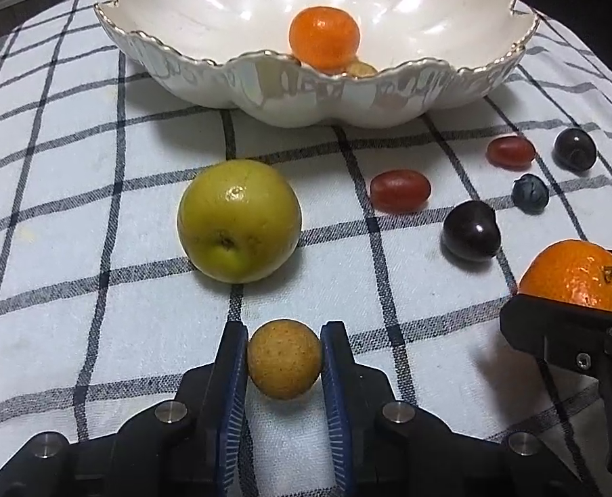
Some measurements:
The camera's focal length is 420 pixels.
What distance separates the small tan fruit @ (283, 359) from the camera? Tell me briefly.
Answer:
The small tan fruit @ (283, 359) appears at a camera distance of 10.9 cm.
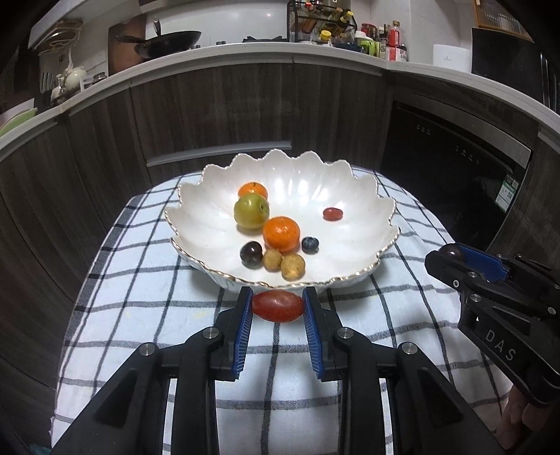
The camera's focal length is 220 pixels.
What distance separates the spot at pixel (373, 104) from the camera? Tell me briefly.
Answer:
The spot at pixel (373, 104) appears at a camera distance of 67.0 cm.
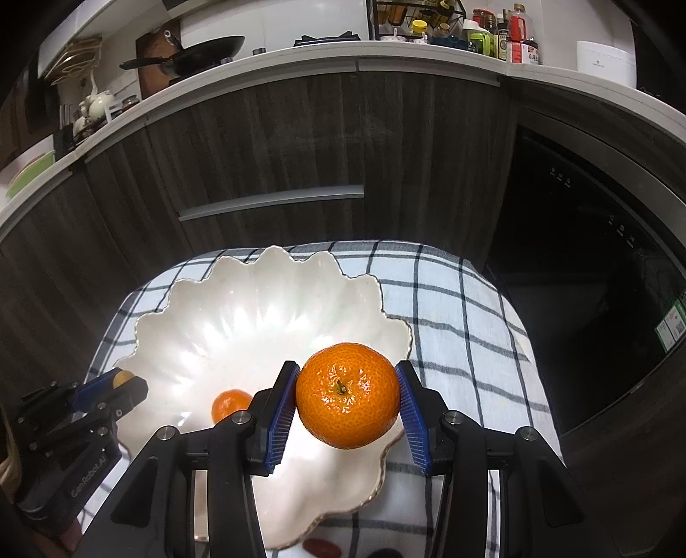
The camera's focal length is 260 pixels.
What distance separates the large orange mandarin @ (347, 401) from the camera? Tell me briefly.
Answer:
The large orange mandarin @ (347, 401) appears at a camera distance of 8.9 cm.
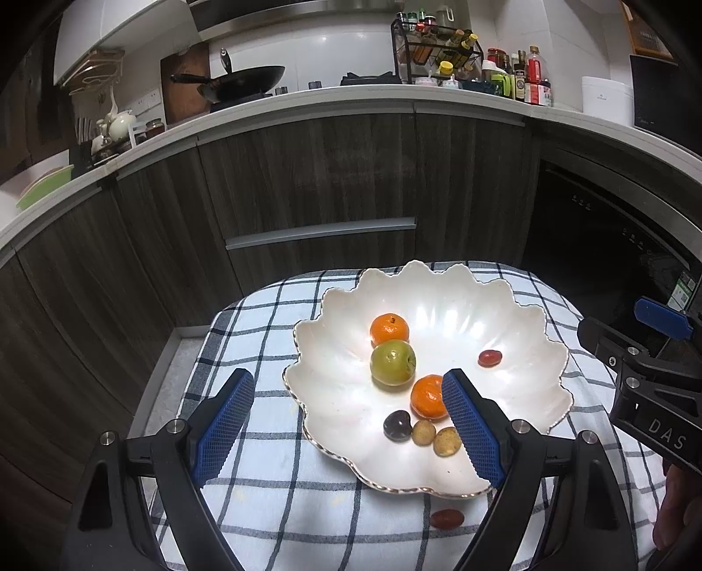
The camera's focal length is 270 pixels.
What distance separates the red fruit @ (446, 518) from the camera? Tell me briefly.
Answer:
The red fruit @ (446, 518) appears at a camera distance of 15.3 cm.
